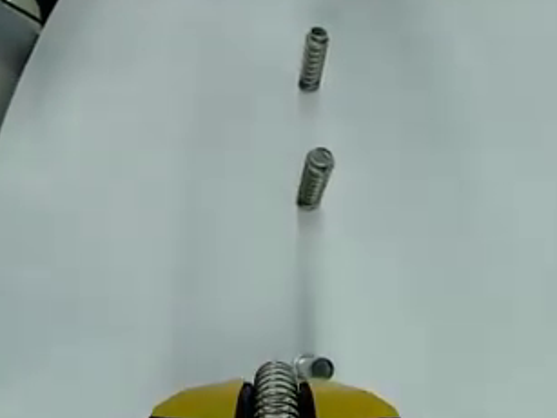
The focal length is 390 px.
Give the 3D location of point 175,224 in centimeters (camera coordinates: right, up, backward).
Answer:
(-6.7, -1.0, -24.3)

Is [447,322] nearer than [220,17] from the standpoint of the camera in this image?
Yes

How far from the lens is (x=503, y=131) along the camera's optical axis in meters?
0.295

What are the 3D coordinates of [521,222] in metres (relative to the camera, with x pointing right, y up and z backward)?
(0.194, -0.010, -0.262)

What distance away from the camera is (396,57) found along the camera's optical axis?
0.315 meters

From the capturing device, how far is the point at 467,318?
23.1cm

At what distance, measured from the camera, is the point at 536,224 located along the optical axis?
0.263m

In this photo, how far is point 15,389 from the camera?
19.0cm

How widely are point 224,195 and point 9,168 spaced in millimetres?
179

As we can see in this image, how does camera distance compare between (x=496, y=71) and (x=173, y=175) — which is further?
(x=496, y=71)

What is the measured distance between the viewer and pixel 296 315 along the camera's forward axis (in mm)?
226

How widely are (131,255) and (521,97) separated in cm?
37.3

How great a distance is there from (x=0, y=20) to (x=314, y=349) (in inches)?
15.83

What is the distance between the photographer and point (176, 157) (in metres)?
0.261

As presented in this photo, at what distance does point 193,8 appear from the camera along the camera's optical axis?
1.063ft

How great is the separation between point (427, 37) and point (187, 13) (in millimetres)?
231

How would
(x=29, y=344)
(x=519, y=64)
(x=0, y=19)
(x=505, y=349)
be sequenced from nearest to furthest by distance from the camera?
1. (x=29, y=344)
2. (x=505, y=349)
3. (x=0, y=19)
4. (x=519, y=64)
